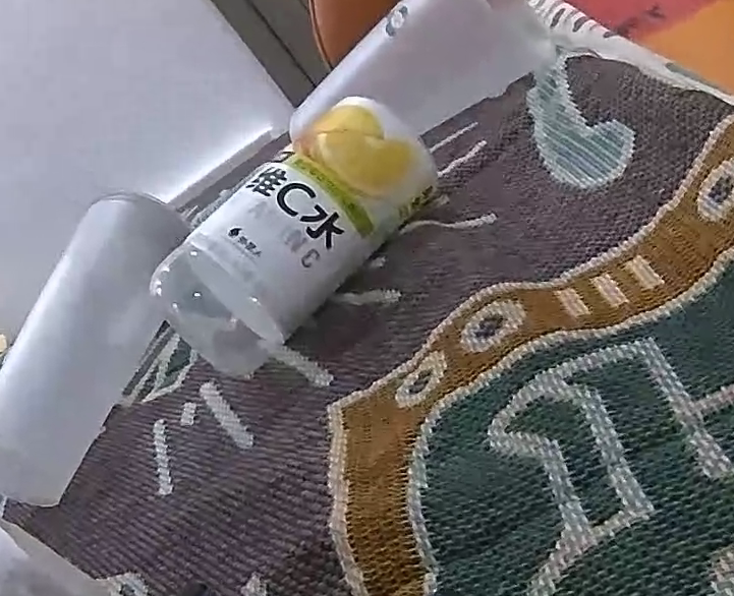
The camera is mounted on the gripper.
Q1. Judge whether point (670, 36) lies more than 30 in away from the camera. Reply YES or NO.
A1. NO.

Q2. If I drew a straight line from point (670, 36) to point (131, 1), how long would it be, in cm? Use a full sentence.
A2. As the crow flies, point (670, 36) to point (131, 1) is 159.9 cm.

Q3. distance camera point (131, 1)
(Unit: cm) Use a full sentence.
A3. From where the picture was taken, point (131, 1) is about 169.3 cm away.

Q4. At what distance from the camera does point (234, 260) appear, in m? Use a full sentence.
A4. The estimated depth of point (234, 260) from the camera is 0.300 m.

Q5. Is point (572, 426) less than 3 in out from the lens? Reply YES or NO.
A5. NO.

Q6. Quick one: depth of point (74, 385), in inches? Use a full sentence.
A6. The camera is separated from point (74, 385) by 14.4 in.

